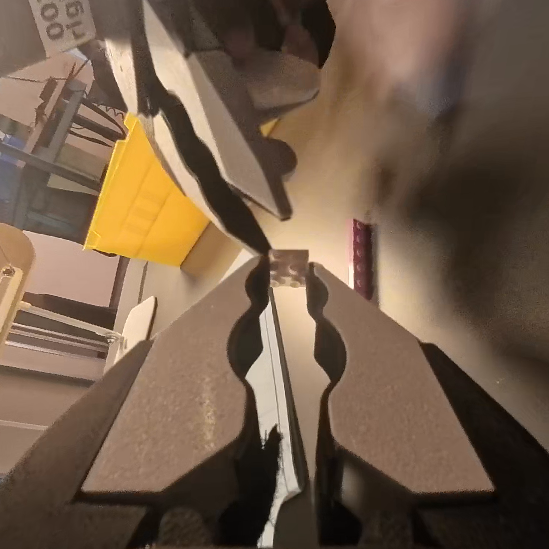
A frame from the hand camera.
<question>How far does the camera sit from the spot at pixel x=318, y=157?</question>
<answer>27.5 centimetres.</answer>
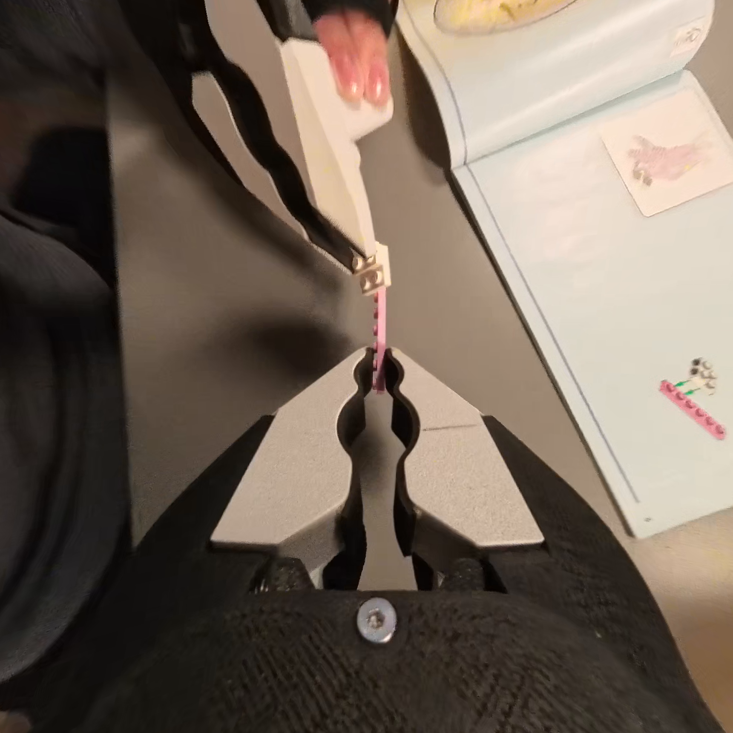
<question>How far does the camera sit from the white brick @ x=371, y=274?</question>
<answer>13.9 centimetres.</answer>
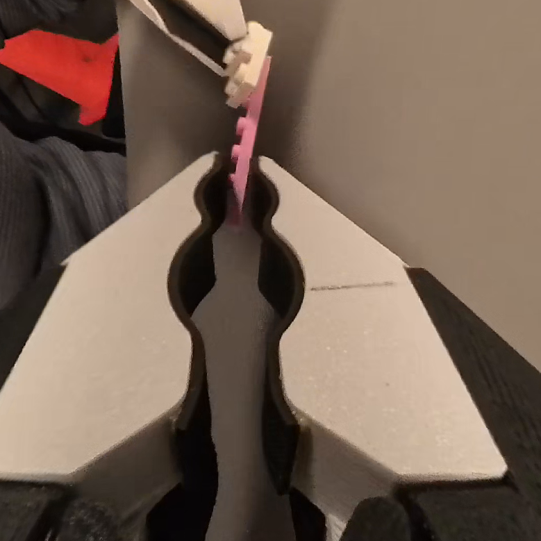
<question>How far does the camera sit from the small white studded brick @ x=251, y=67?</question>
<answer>13.4 centimetres.</answer>
